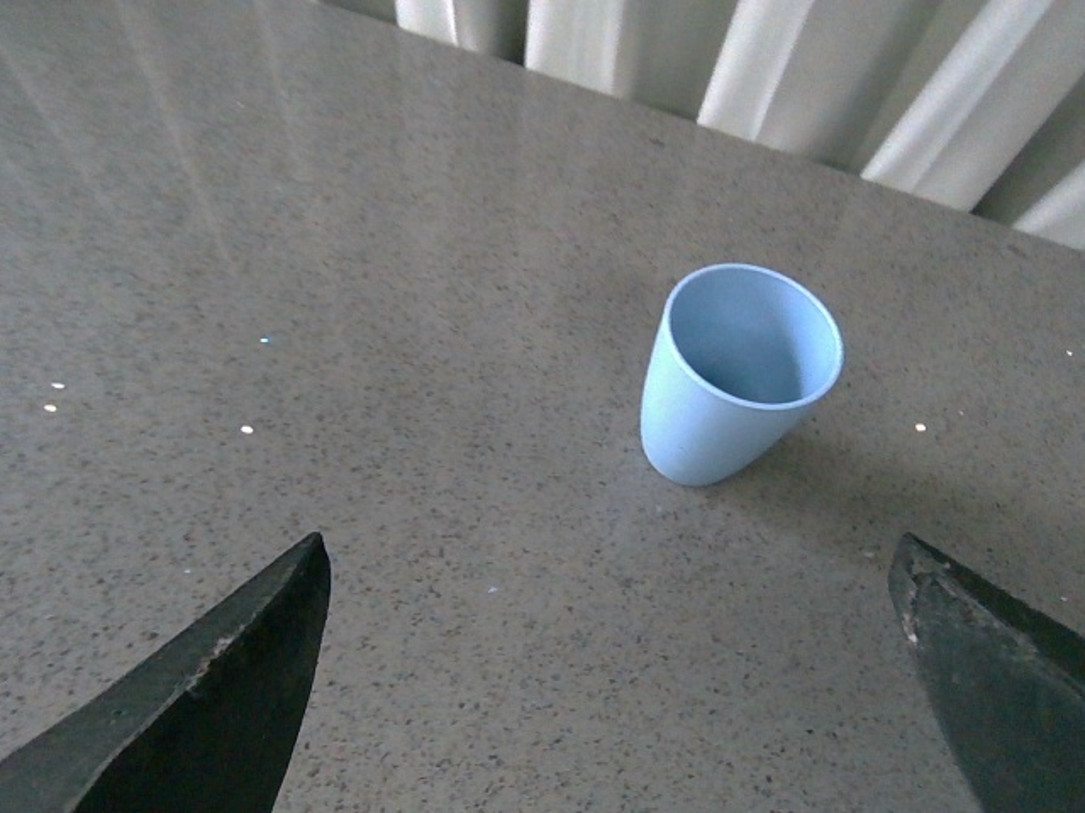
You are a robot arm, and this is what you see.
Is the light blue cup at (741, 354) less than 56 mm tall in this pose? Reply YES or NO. NO
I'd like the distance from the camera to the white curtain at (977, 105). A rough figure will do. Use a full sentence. In this image, the depth of the white curtain at (977, 105) is roughly 439 mm.
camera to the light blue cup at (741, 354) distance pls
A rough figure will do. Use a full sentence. The light blue cup at (741, 354) lies at roughly 344 mm from the camera.
